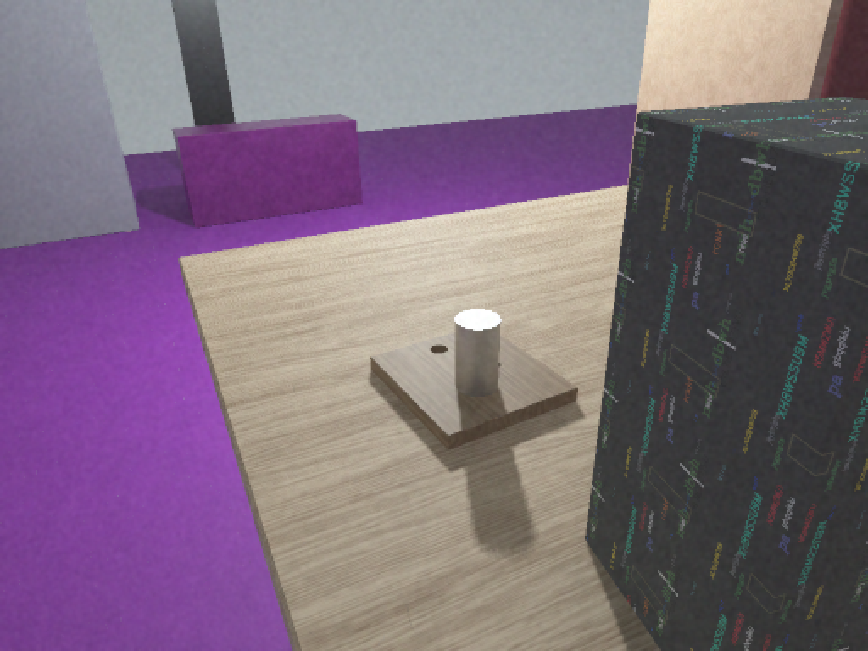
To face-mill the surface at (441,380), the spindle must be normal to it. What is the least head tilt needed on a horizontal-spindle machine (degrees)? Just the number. 90
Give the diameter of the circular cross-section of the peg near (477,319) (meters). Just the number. 0.029
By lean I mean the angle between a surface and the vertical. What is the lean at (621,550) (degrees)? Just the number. 0
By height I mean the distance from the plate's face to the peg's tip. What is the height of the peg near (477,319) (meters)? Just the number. 0.050
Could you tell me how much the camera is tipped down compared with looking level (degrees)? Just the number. 27
